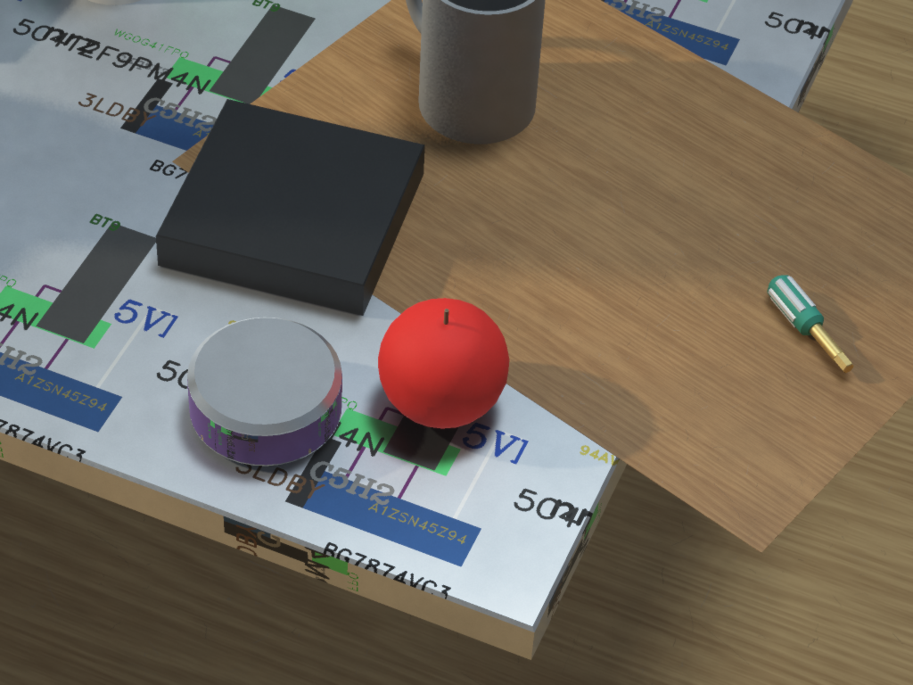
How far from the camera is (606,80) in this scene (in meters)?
1.544

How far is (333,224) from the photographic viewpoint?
1.413 m

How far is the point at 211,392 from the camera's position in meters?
1.315

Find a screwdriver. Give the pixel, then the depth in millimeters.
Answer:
(805, 316), 1395 millimeters

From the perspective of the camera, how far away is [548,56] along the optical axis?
1556 mm

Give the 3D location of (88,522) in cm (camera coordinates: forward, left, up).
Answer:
(204.4, 31.1, -15.2)

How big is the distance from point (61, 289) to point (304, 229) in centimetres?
14.5

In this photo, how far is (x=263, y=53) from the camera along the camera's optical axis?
5.076 feet

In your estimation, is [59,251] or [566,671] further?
[566,671]

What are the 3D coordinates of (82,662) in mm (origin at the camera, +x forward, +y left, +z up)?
(1952, 302, -258)

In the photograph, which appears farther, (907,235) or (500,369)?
(907,235)

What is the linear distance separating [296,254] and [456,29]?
16.8 centimetres

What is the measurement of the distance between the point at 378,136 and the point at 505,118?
8.3 centimetres

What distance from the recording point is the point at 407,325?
51.85 inches

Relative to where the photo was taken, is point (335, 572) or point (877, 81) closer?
point (335, 572)

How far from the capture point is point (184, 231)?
140.4cm

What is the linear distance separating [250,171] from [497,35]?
6.60 inches

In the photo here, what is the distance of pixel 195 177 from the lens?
56.43 inches

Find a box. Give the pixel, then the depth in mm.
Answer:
[291, 206], 1421 mm
